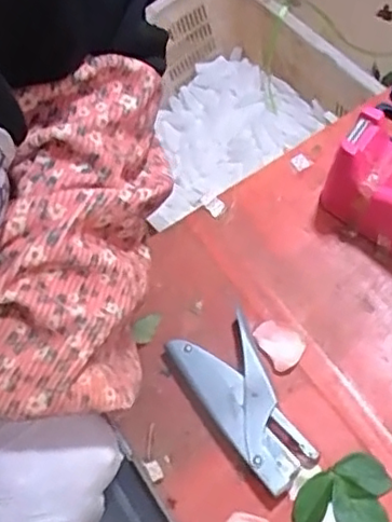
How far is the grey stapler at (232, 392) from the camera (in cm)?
54.6
